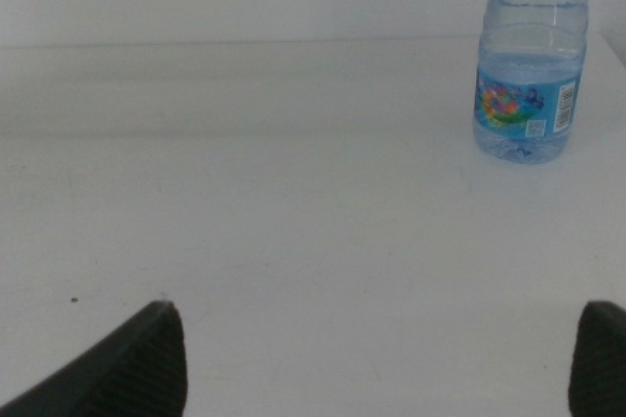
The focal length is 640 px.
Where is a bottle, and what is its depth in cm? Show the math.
Location: (532, 53)
Edges: (481, 36), (585, 49)
Apparent size = √((585 - 481)² + (49 - 36)²) = 105 px
Physical size ≈ 6.4 cm
Distance from the camera = focal length · physical size / apparent size = 640 · 6.4 / 105 = 39.0 cm
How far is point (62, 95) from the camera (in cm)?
53.8
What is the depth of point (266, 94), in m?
0.533
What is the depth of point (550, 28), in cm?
38.5
